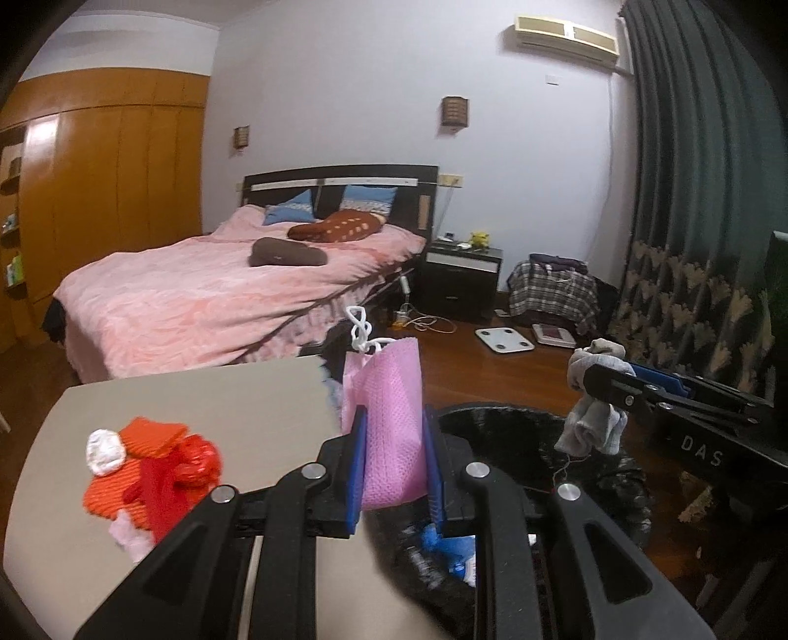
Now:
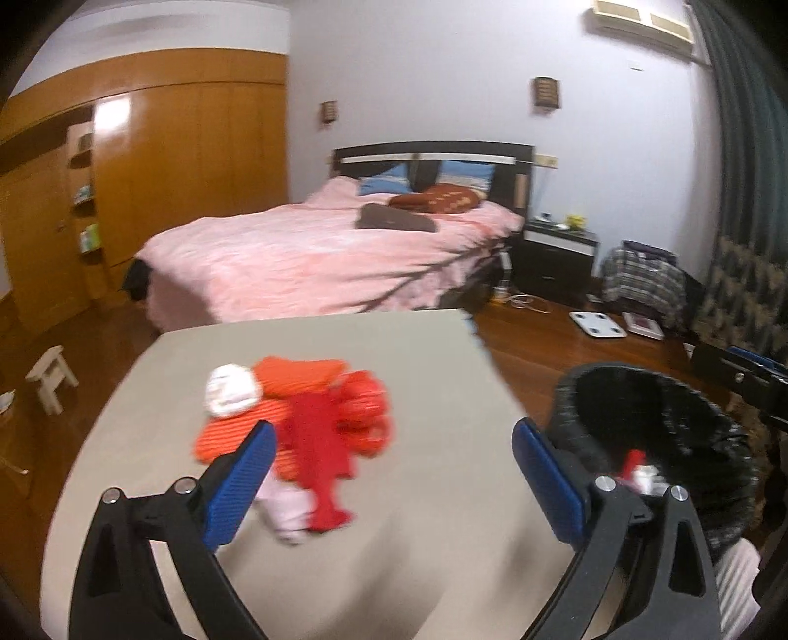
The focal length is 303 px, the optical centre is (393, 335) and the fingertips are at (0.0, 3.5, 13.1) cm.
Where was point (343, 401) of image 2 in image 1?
[177, 465]
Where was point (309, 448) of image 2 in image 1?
[150, 505]
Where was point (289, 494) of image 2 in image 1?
[139, 541]
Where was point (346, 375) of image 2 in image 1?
[184, 439]
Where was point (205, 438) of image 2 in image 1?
[89, 493]
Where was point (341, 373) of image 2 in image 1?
[181, 437]
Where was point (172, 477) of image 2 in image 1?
[68, 526]
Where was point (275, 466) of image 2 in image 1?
[133, 518]
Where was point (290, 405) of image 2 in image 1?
[139, 468]
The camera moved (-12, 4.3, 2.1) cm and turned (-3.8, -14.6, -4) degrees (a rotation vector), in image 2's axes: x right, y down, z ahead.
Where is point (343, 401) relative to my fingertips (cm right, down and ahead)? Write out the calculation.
Match in image 1: (177, 465)
Lens distortion: too large to triangulate
Depth by eye: about 27.5 cm
Right of the camera: about -4.7 cm
Down from the camera: about 6.2 cm
Offset = (right, down, depth) - fingertips = (-4.7, 6.2, 27.5) - (0.0, 3.5, 13.1) = (-4.7, 2.7, 14.4) cm
Is that point where the fingertips would close? no
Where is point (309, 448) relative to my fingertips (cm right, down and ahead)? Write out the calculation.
Match in image 1: (150, 505)
Lens distortion: too large to triangulate
Depth by eye: about 22.5 cm
Right of the camera: about -6.8 cm
Down from the camera: about 9.0 cm
Offset = (right, down, depth) - fingertips = (-6.8, 9.0, 22.5) - (0.0, 3.5, 13.1) = (-6.8, 5.5, 9.4) cm
Is that point where the fingertips would close? no
